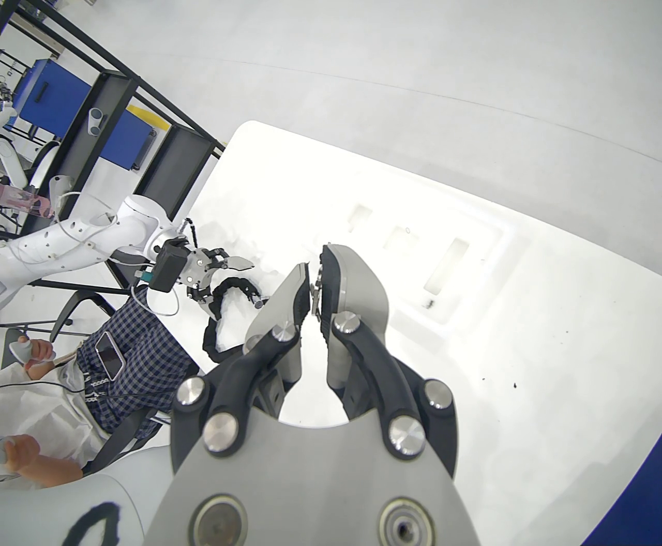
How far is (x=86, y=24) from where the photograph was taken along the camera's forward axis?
3.173m

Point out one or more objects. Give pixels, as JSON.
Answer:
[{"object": "key", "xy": [316, 296]}]

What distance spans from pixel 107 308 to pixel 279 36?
2051 mm

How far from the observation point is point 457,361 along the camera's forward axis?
1.263ft

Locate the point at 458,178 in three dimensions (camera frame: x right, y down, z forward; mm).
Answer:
(578, -368, 1030)

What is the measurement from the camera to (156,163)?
3.951ft

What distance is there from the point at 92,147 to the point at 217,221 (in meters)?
0.569

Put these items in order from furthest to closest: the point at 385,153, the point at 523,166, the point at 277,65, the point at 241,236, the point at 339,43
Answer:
the point at 277,65 > the point at 339,43 > the point at 385,153 > the point at 523,166 > the point at 241,236

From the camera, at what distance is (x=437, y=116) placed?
1.117 m

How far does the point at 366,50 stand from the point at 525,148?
104.8 centimetres

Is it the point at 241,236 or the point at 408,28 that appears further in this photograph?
the point at 408,28

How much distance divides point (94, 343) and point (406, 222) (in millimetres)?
1057

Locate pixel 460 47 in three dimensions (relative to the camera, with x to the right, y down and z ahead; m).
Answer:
(0.683, -1.079, 1.136)

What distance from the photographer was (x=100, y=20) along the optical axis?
307.3 centimetres

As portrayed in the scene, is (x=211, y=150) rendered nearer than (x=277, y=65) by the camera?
Yes

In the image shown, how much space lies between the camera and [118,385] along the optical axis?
71.0cm

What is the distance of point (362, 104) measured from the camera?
51.03 inches

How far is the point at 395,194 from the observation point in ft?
1.450
